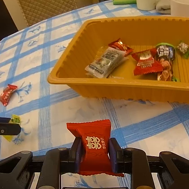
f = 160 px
Prompt: I want to know how far the red pillow-shaped candy packet near (93, 146) is from the camera.
[A] 22.2 cm [B] 12.5 cm
Response: [B]

Prompt: how far apart the white mug near (185, 5) and point (34, 20)
[A] 55.6 cm [B] 116.0 cm [C] 242.1 cm
Response: [B]

Prompt: In terms of distance to the camera, which is greater: point (106, 167) or the white mug near (185, 5)?
[A] point (106, 167) [B] the white mug near (185, 5)
Response: [B]

Prompt: Where along the depth axis is point (180, 12), counting from the camera?
[A] 22.2 cm [B] 33.9 cm
Response: [B]

